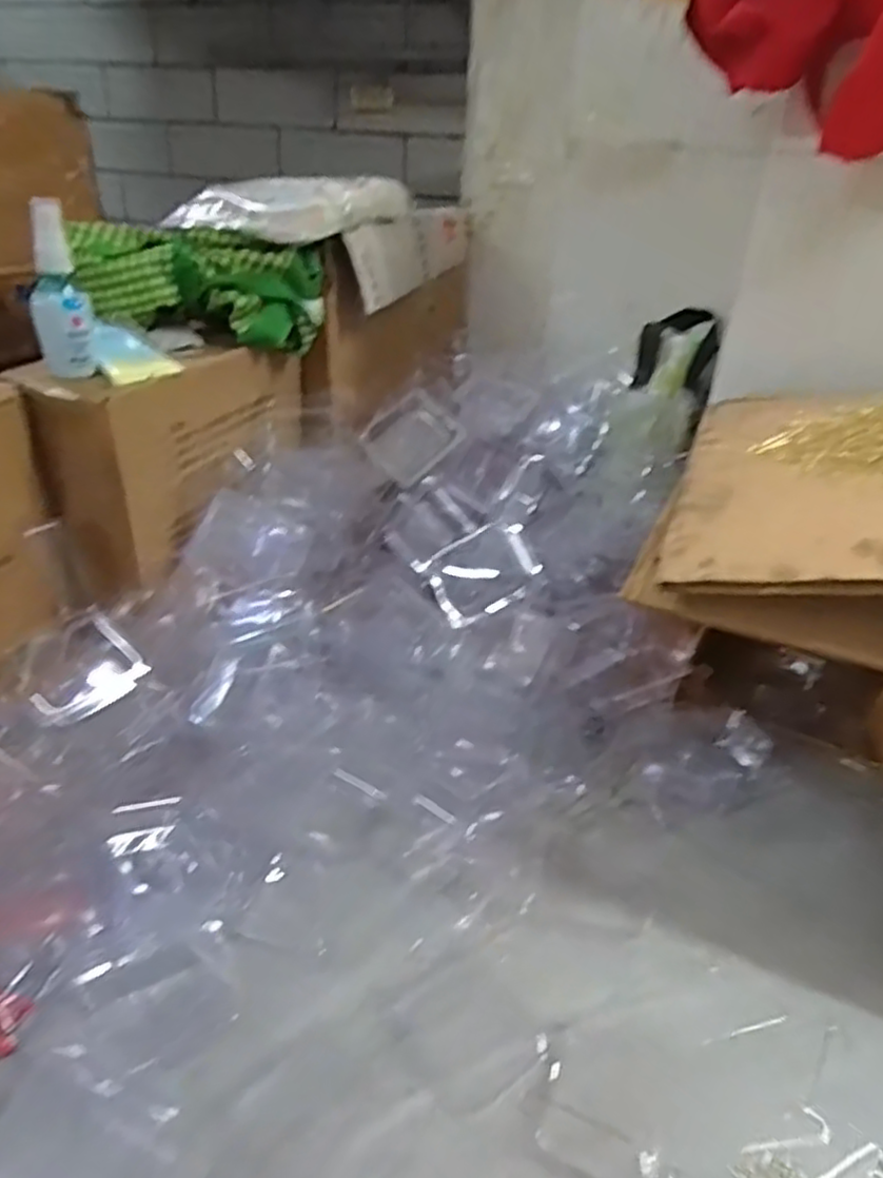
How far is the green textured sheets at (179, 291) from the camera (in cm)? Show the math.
Edge pixels: (73, 263), (322, 303)
Real span ≈ 22.5 cm
Apparent span = √((322 − 73)² + (303 − 263)²) = 252 px
Focal length ≈ 740 px
Distance from the camera = focal length × real span ÷ apparent span = 740 × 22.5 ÷ 252 = 66.1 cm
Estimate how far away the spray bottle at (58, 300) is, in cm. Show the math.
Edge pixels: (32, 198), (85, 379)
Real span ≈ 13.4 cm
Apparent span = √((85 − 32)² + (379 − 198)²) = 189 px
Distance from the camera = focal length × real span ÷ apparent span = 740 × 13.4 ÷ 189 = 52.5 cm
